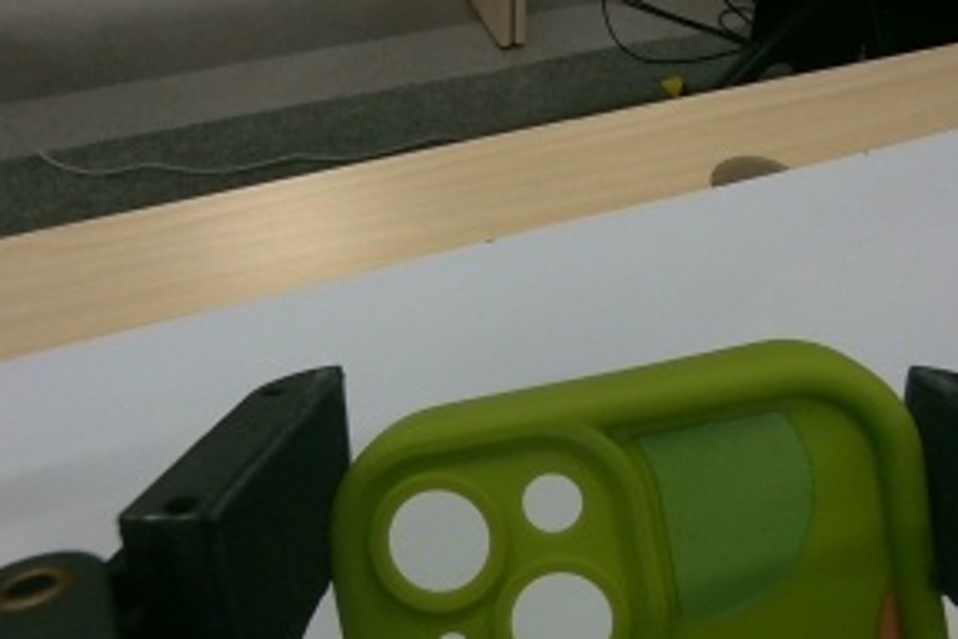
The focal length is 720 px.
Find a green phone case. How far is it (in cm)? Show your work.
Pixel: (633, 560)
Opposite edges: (334, 549), (929, 549)
Size in pixels = 929 − 334 = 595 px
Real size ≈ 7.0 cm
Distance = focal length × real size ÷ size in pixels = 720 × 7.0 ÷ 595 = 8.5 cm
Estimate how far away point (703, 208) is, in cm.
33.5
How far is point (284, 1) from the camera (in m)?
1.75
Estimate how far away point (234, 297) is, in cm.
31.9
